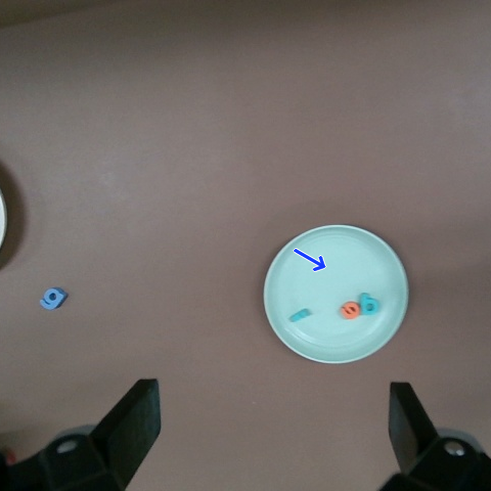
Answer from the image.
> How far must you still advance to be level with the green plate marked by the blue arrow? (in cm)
Approx. 40.3 centimetres
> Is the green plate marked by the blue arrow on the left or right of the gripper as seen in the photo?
Right
